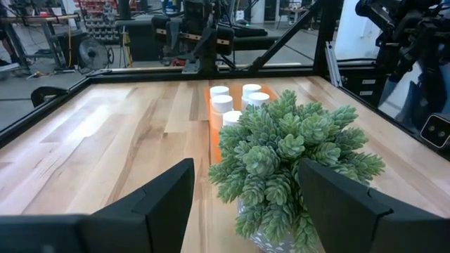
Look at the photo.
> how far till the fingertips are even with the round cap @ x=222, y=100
~7.9 in
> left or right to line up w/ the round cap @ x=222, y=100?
Left
